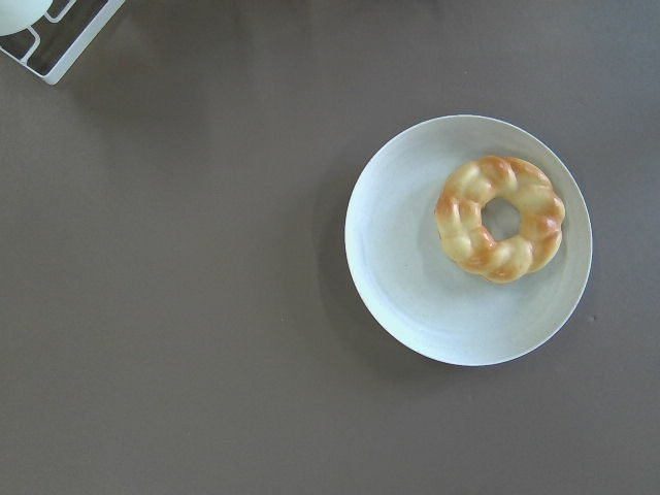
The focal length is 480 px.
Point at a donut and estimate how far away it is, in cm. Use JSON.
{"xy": [512, 179], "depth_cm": 37.9}
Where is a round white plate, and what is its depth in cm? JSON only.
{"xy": [459, 319], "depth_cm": 38.1}
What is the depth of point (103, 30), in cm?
39.7
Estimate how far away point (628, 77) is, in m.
0.42
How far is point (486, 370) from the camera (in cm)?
38.5
